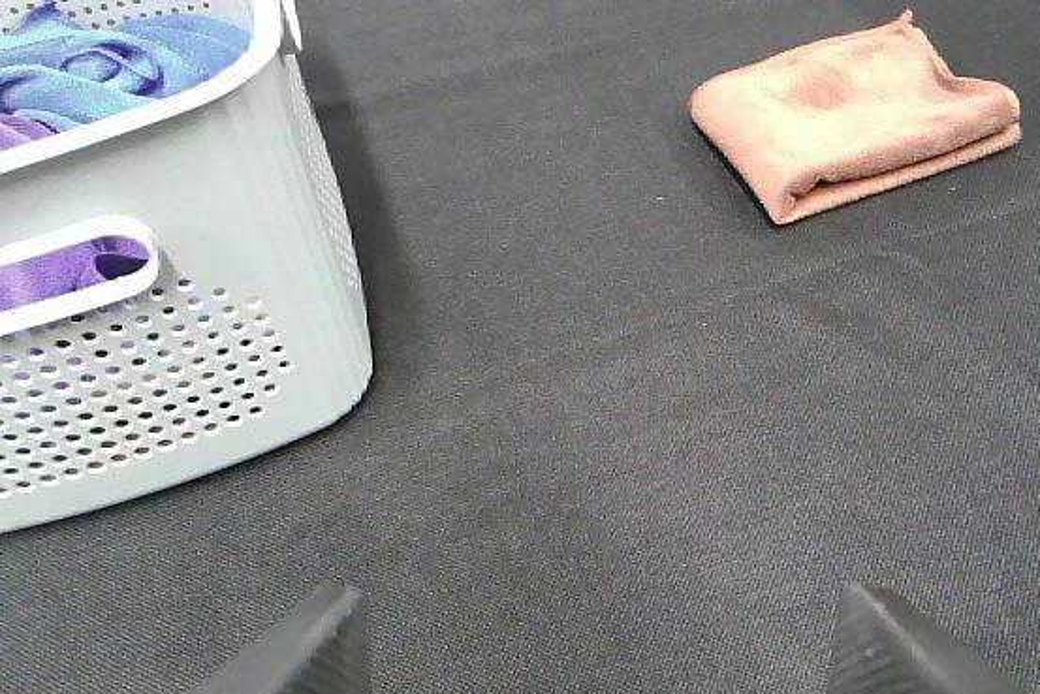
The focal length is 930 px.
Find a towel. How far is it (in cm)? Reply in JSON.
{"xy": [837, 121], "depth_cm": 57.6}
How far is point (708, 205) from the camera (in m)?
0.57
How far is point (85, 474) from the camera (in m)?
0.41
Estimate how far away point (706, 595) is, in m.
0.40
